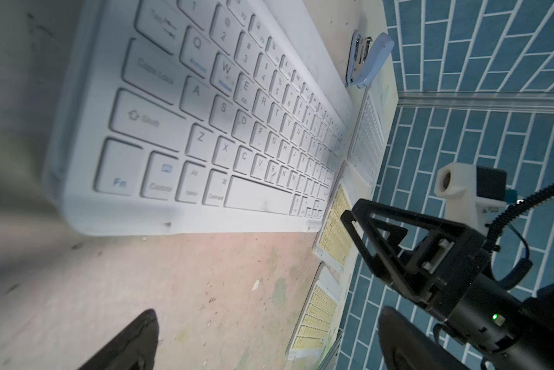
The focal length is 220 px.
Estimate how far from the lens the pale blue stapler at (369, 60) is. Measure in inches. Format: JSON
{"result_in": 10.8}
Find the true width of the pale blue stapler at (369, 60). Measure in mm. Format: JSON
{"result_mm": 43}
